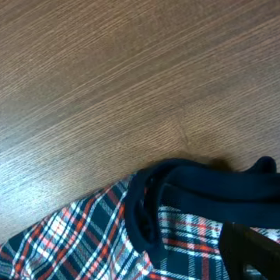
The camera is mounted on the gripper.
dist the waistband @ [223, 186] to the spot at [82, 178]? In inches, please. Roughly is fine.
About 6 inches.

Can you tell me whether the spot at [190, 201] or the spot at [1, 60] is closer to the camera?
The spot at [190, 201] is in front.

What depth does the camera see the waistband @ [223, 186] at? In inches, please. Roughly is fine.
Close to 8 inches.

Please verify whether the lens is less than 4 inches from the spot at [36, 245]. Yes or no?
no

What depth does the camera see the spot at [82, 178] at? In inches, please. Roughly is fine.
About 11 inches from the camera.

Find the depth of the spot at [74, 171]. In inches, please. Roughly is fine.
Estimated at 11 inches.

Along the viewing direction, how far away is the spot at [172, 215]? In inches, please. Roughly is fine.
Looks like 9 inches.

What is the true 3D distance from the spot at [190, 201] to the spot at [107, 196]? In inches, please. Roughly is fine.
Straight line: 3 inches.

